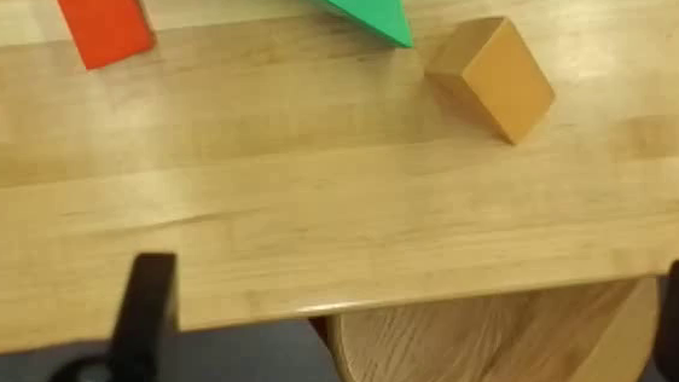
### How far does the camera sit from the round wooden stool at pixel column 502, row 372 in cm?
90.3 centimetres.

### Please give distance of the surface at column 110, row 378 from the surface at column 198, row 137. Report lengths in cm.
39.6 centimetres.

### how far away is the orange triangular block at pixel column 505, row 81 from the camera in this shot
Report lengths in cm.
47.6 centimetres.

